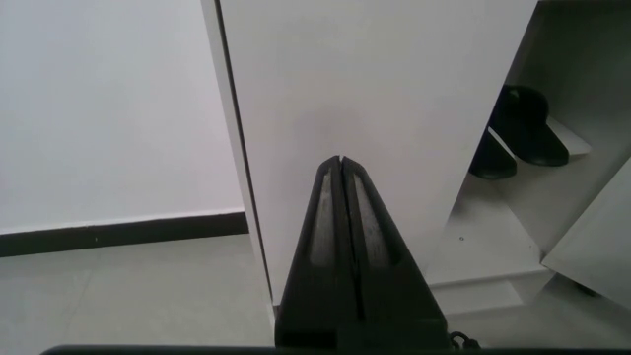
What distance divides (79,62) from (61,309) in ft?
1.621

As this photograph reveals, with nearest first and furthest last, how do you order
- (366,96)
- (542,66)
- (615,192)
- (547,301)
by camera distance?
(366,96), (615,192), (542,66), (547,301)

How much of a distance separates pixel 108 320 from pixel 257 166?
0.562 metres

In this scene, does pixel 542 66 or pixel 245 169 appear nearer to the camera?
pixel 245 169

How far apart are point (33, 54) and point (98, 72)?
0.085 metres

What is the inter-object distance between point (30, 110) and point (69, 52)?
0.452ft

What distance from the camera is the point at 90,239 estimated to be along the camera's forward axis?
2.364ft

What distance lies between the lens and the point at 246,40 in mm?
228

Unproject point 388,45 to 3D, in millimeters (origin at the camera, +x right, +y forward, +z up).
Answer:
(57, 248, 106)

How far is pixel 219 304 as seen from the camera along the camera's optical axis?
653mm

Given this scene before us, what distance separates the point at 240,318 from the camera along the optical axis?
63.1 centimetres

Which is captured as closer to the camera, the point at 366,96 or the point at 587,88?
the point at 366,96

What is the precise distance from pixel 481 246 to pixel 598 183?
202 millimetres

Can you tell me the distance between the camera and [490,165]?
0.405 m

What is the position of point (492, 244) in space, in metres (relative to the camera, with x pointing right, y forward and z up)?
(0.329, 0.590, -0.115)

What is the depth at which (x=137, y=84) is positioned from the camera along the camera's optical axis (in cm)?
51.7

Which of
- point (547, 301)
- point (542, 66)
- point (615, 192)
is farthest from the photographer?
point (547, 301)

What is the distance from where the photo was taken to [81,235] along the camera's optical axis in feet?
2.335

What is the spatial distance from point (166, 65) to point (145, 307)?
0.474 m

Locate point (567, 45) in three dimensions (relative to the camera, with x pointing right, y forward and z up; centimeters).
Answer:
(39.5, 49.7, 21.3)

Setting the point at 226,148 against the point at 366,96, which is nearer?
the point at 366,96

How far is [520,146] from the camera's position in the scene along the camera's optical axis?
450 mm

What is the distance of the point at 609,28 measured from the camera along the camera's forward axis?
431 mm
